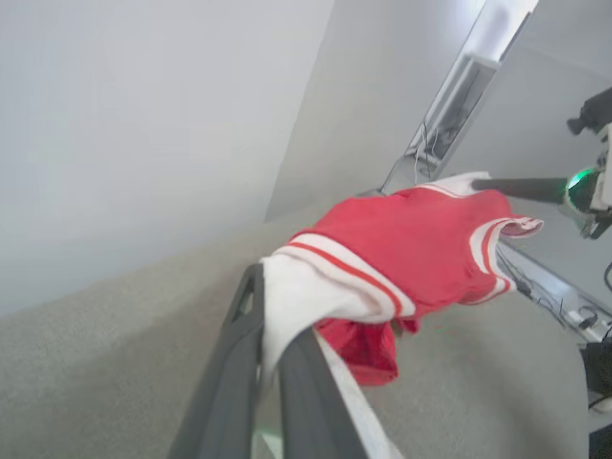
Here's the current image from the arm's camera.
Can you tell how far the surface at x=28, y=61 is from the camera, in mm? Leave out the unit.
250
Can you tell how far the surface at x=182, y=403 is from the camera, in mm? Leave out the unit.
236
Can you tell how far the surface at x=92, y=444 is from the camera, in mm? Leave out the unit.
195
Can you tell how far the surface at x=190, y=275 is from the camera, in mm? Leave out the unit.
346
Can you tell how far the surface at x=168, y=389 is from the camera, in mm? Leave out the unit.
241
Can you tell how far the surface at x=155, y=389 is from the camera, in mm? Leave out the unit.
236
